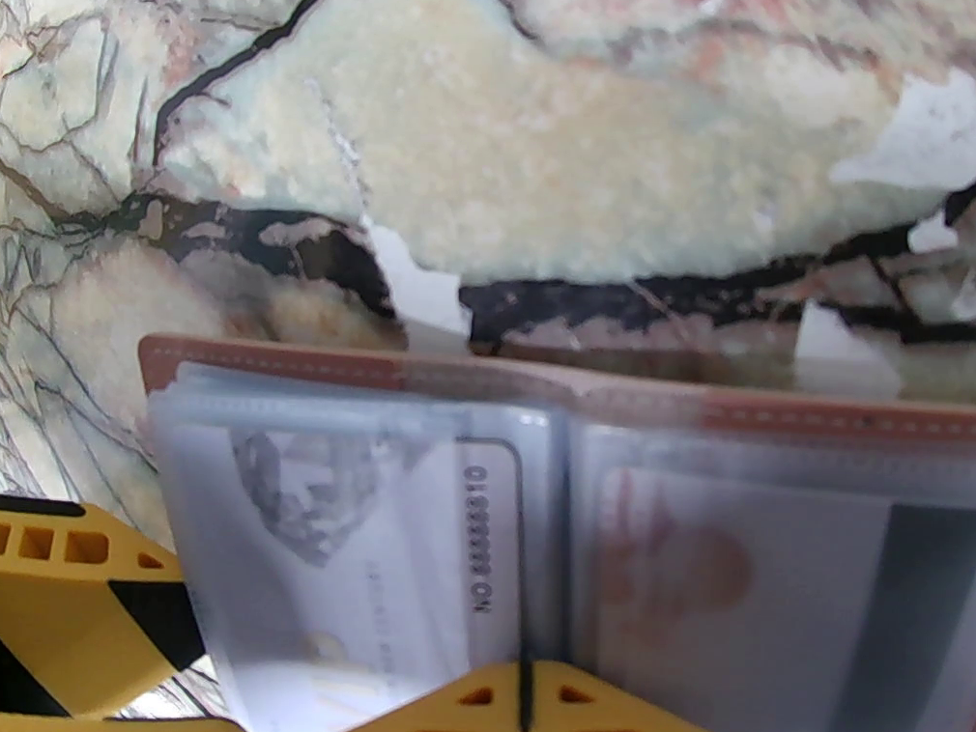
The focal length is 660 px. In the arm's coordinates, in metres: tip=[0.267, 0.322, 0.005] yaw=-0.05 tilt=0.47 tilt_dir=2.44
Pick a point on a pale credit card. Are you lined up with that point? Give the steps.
Pale credit card: at (358, 580)
Where the gripper would land: (547, 641)
Offset right in the picture ≈ -0.028 m
Offset up in the picture ≈ 0.008 m
Picture right, in the arm's axes = (cos(yaw), sin(yaw)) = (cos(-0.05), sin(-0.05)) = (0.999, -0.050)
Picture up, in the arm's axes = (-sin(yaw), cos(yaw)) = (0.050, 0.999)
Move = offset right × picture right + offset up × picture up = -0.028 × (0.999, -0.050) + 0.008 × (0.050, 0.999) = (-0.028, 0.009) m
New position = tip + move = (0.267, 0.322) + (-0.028, 0.009) = (0.239, 0.331) m
Distance to move = √((-0.028)² + 0.009²) = 0.029 m
Lined up (within 0.02 m)? 0.029 ≥ 0.02, so no
